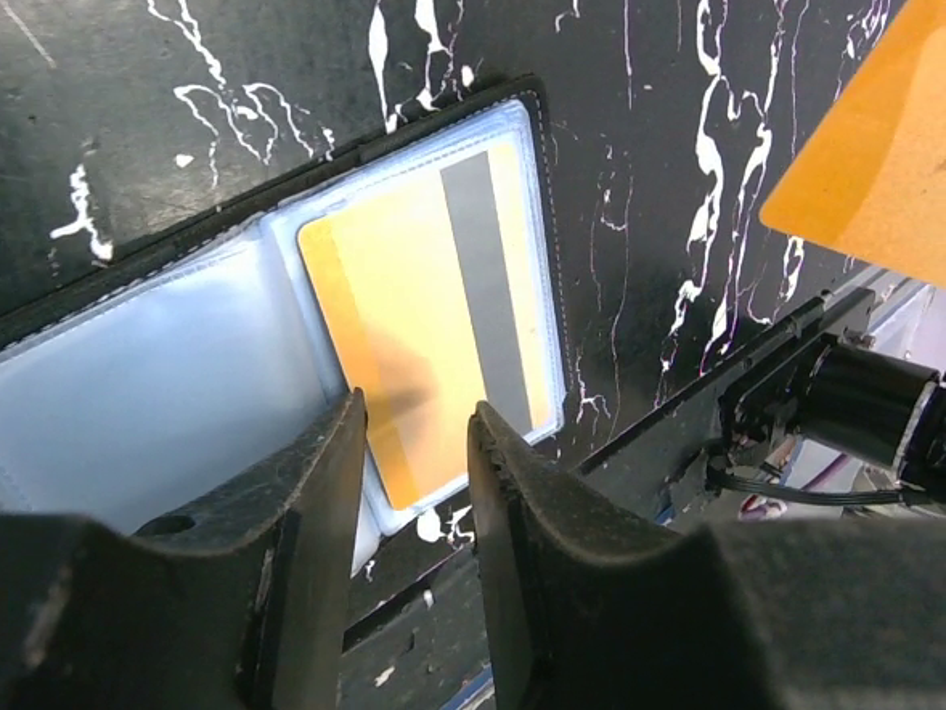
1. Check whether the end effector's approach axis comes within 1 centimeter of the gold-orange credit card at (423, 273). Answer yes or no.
No.
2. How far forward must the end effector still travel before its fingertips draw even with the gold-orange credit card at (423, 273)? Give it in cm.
I'd say 2.4 centimeters.
